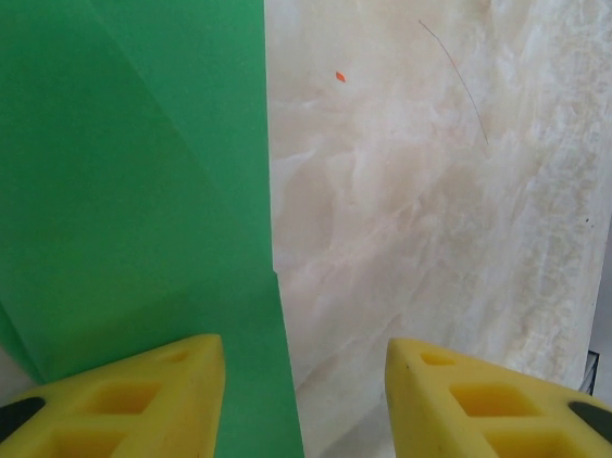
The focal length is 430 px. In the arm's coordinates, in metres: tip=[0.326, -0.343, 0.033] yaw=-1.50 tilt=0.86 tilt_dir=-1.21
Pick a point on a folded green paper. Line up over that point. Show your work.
Folded green paper: pixel (124, 176)
Spot straight below the gripper: (264, 335)
Offset right in the picture ≈ -0.029 m
Offset up in the picture ≈ 0.042 m
Picture right, in the arm's axes = (cos(yaw), sin(yaw)) = (cos(-1.50), sin(-1.50)) = (0.071, -0.997)
Picture up, in the arm's axes = (-sin(yaw), cos(yaw)) = (0.997, 0.071)
Move = offset right * picture right + offset up * picture up = -0.029 * (0.071, -0.997) + 0.042 * (0.997, 0.071) = (0.040, 0.032) m
Target = tip + move = (0.326, -0.343) + (0.040, 0.032) = (0.366, -0.311) m
Distance to move = sqrt(0.040^2 + 0.032^2) = 0.051 m
Lined up already (within 0.02 m)? 0.051 >= 0.02, so no
